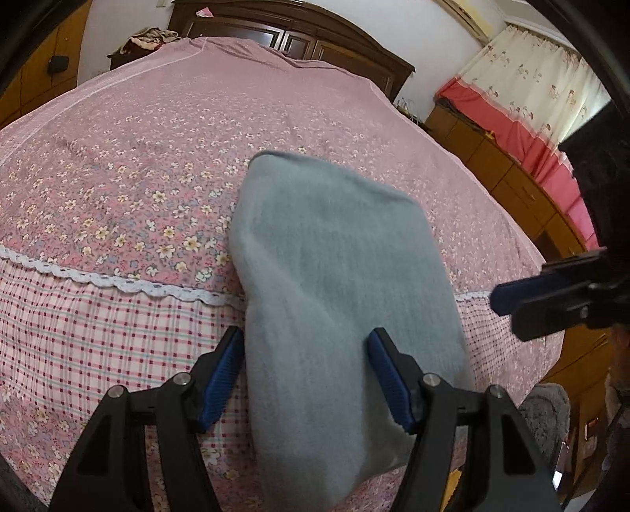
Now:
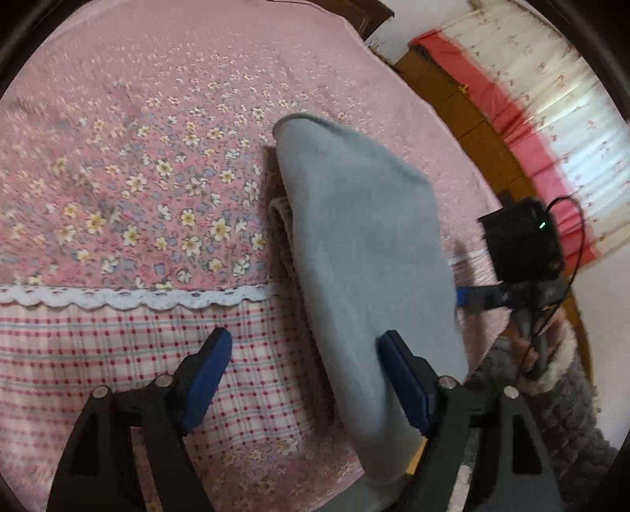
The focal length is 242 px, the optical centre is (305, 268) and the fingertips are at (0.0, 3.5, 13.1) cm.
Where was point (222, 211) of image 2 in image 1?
[196, 231]
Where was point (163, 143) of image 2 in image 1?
[164, 180]
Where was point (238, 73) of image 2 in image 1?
[240, 133]
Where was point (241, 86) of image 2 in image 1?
[239, 143]
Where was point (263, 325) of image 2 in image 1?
[213, 328]
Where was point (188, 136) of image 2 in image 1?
[184, 176]
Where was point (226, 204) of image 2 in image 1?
[201, 227]
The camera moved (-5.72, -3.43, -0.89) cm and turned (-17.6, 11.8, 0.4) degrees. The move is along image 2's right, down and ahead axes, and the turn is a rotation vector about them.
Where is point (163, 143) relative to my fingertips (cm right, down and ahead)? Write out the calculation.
In image 1: (164, 180)
Lens distortion: too large to triangulate
Estimated depth ~ 12.0 cm
Right of the camera ~ -9.1 cm
Down from the camera ~ -8.0 cm
From the fingertips = (right, down, depth) - fingertips = (-9.1, -8.0, 12.0) - (0.0, 3.5, 13.1) = (-9.1, -11.5, -1.1) cm
Would the fingertips close on that exact spot? no
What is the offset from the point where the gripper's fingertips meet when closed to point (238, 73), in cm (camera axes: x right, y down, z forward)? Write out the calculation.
In image 1: (240, 133)
Lens distortion: too large to triangulate
Estimated depth ~ 18.4 cm
Right of the camera ~ -7.1 cm
Down from the camera ~ -20.5 cm
From the fingertips = (right, down, depth) - fingertips = (-7.1, -20.5, 18.4) - (0.0, 3.5, 13.1) = (-7.1, -24.0, 5.3) cm
Would the fingertips close on that exact spot? no
